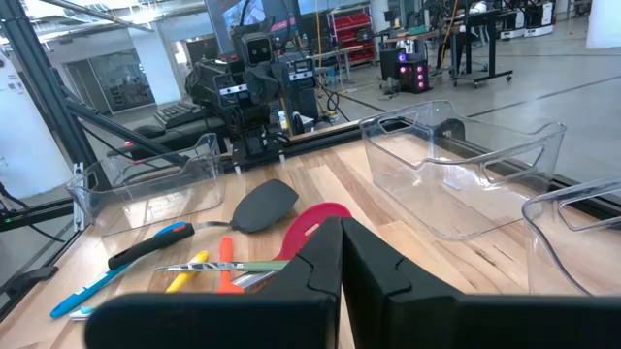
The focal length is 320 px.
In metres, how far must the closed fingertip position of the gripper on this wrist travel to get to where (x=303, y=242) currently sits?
0.299

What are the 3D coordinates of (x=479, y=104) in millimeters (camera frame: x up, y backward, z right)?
(806, -3559, 1915)

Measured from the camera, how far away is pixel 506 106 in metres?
3.341

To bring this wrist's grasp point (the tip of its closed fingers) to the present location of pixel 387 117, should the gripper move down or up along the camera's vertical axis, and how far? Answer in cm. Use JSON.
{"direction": "up", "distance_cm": 12.5}

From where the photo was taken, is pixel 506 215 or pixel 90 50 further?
pixel 90 50

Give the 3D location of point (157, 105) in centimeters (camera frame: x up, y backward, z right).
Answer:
(95.8, -429.1, -210.2)

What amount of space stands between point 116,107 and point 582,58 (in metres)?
6.560

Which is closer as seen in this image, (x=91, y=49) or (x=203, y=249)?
(x=203, y=249)

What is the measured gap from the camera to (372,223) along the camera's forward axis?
1.447 feet

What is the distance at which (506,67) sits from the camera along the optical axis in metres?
4.812

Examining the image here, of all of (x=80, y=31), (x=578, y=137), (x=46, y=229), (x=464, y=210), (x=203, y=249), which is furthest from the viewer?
(x=80, y=31)

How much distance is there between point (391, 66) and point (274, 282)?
5149 mm

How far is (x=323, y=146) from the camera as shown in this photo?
0.780m

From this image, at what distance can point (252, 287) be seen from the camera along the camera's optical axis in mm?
364

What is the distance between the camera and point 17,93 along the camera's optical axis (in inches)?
123.12

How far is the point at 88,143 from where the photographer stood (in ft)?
2.221

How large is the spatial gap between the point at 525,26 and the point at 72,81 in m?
7.070

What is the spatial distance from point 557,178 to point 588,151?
2.404 m

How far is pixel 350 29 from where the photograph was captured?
193.18 inches

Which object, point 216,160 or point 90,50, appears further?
point 90,50

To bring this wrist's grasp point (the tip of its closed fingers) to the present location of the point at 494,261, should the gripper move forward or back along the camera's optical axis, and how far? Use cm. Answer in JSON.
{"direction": "forward", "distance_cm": 22.3}

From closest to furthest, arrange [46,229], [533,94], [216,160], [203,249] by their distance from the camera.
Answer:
[203,249], [216,160], [46,229], [533,94]

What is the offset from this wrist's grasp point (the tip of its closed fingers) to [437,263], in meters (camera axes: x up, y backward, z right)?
(-0.079, -0.238, 0.129)

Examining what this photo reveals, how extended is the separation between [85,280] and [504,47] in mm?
6766

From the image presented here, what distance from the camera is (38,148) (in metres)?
3.277

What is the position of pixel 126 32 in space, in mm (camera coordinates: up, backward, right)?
(1837, -4017, -2376)

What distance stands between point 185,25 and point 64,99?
13.591ft
